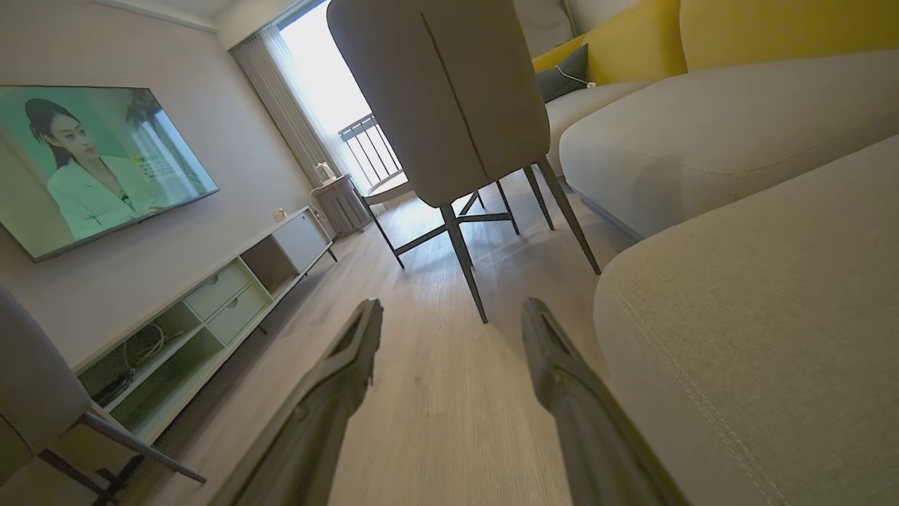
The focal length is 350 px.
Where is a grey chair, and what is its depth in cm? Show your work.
Location: (449, 99)
Opposite edges: (401, 164), (544, 103)
Span in the image = sqrt((544 - 401)**2 + (164 - 103)**2) = 155 px
True span ~ 41.3 cm
Depth = focal length * true span / span in the image = 350 * 41.3 / 155 = 93.3 cm
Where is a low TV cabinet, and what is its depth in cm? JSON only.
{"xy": [224, 303], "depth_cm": 174.8}
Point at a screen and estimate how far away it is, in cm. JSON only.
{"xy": [90, 154], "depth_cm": 181.4}
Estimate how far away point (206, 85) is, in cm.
305.6
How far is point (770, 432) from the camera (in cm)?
23.0
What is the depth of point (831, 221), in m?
0.329
